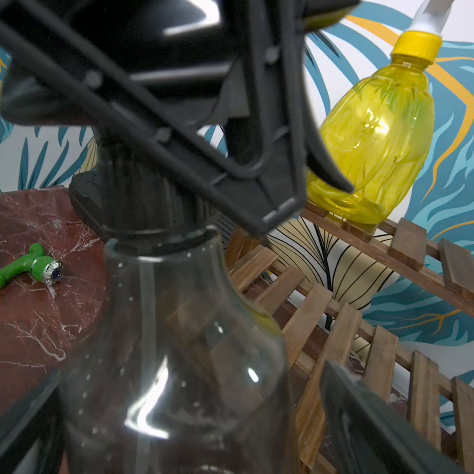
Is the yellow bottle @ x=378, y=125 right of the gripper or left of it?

Right.

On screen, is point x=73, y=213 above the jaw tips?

Yes.

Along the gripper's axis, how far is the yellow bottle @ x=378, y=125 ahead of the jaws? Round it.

Roughly 7in.

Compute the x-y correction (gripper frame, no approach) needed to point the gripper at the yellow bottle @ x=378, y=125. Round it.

5in right, 2in up.

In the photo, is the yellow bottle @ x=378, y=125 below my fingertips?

No.

